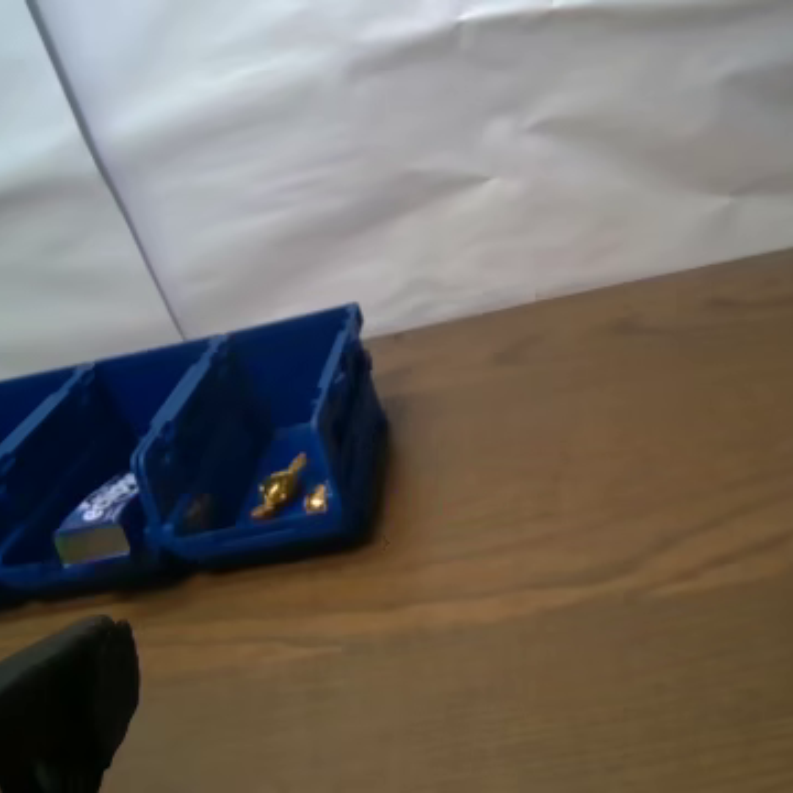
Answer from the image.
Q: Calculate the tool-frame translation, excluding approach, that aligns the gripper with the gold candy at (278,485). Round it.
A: Go 12 cm to the left and 17 cm down.
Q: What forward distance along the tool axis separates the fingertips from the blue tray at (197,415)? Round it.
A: Approximately 28 cm.
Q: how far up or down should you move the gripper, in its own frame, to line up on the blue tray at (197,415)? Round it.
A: The TCP, moving up or down in the gripper's own frame to center on the blue tray at (197,415), needs to go 13 cm down.
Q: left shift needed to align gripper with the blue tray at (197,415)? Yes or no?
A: yes
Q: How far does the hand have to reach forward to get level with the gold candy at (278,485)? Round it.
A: 28 cm.
